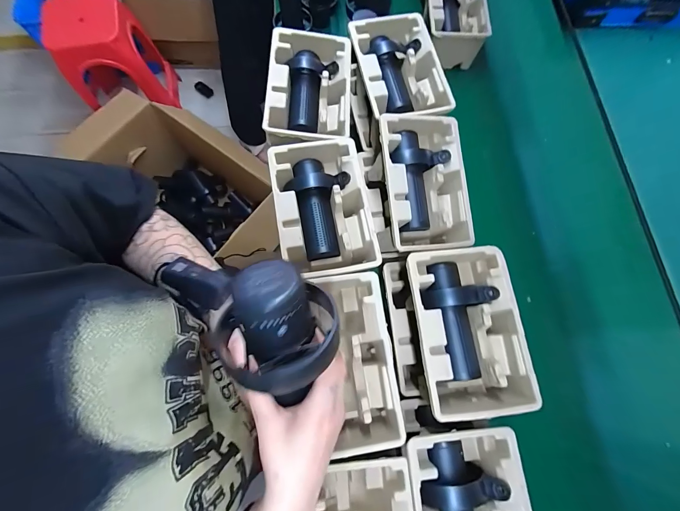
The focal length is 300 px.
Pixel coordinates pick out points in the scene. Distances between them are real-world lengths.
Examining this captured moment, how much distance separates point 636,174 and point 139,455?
1.124 meters

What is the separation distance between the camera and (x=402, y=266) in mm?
558

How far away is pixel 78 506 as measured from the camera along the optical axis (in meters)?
0.157

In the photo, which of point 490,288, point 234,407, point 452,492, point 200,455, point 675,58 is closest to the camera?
point 200,455

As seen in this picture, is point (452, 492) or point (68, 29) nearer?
point (452, 492)

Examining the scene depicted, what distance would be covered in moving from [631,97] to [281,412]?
1139 millimetres

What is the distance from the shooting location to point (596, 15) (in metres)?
0.847

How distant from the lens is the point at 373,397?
42.3 cm

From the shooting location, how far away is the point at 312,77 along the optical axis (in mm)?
565

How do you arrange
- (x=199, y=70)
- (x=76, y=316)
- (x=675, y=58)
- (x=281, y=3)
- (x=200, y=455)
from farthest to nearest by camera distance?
(x=199, y=70) → (x=675, y=58) → (x=281, y=3) → (x=200, y=455) → (x=76, y=316)

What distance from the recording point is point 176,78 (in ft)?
5.410

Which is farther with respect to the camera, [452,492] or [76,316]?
[452,492]

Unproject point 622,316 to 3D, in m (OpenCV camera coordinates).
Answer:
(0.776, 0.167, 0.838)

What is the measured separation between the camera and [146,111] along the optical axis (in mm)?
1233

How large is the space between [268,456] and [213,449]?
0.047m

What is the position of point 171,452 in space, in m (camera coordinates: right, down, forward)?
(-0.117, 0.136, 0.211)

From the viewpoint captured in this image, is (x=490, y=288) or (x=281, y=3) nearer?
(x=490, y=288)

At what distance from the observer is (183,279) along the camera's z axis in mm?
302

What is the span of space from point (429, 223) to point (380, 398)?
29.5cm

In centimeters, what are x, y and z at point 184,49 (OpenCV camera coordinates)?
(-80.0, -105.5, 156.4)

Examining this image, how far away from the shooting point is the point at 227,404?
327 millimetres

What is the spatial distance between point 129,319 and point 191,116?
54.83 inches

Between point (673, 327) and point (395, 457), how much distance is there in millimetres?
860
